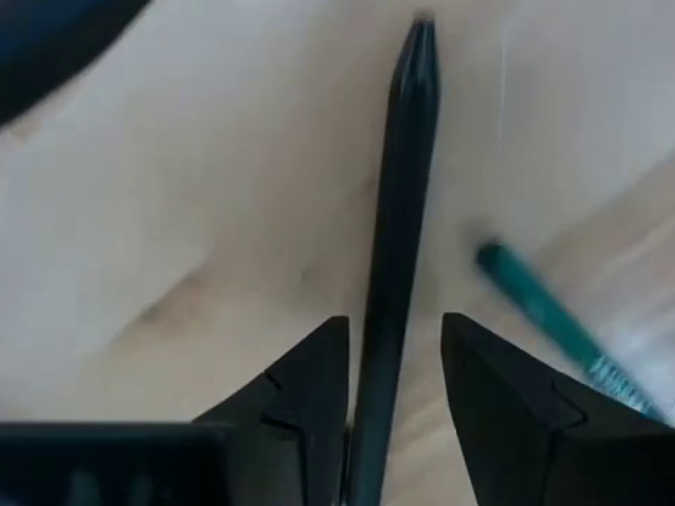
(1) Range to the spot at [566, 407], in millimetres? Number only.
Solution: 61
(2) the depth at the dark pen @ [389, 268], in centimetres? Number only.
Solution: 10.3
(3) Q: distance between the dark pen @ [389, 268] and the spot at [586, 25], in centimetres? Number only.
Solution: 6.1
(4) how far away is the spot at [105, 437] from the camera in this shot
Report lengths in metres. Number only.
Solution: 0.036
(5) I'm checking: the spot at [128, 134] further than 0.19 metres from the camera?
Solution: no
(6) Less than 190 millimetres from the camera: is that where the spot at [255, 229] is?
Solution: yes
